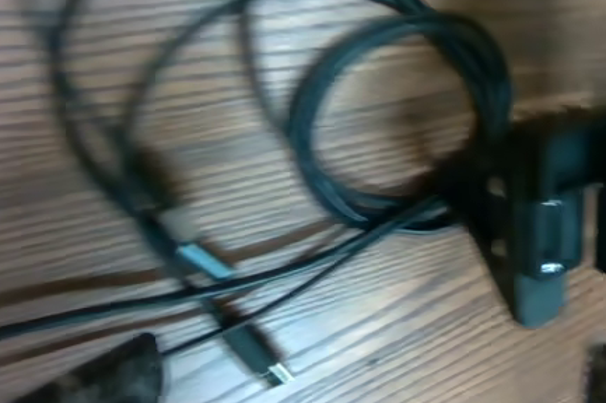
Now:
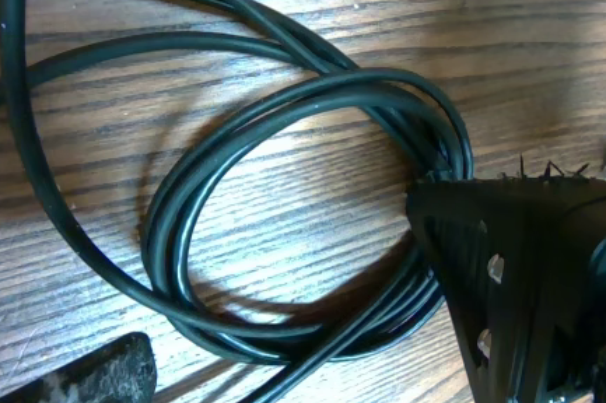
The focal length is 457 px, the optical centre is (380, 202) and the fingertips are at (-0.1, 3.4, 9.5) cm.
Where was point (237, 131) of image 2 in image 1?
[367, 35]
